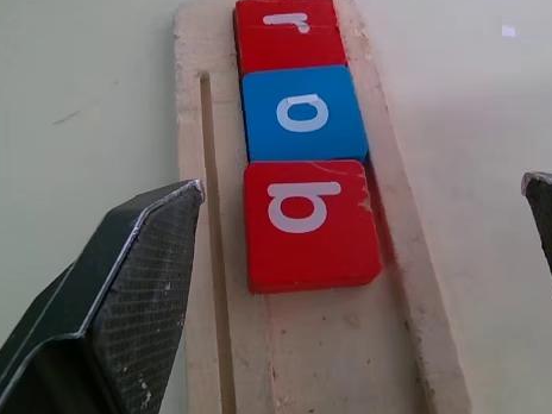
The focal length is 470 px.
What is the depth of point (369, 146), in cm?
12.5
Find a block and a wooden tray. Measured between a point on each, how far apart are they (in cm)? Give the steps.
Block: at (311, 226), depth ≈ 10.6 cm
Wooden tray: at (345, 369), depth ≈ 10.1 cm
Gap across the image ≈ 3.1 cm
Depth gap = 10.6 − 10.1 = 0.5 cm
Straight-line distance = √(gap across the image² + depth gap²) = √(3.1² + 0.5²) = 3.1 cm
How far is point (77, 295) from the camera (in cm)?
5.9
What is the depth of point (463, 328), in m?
0.106
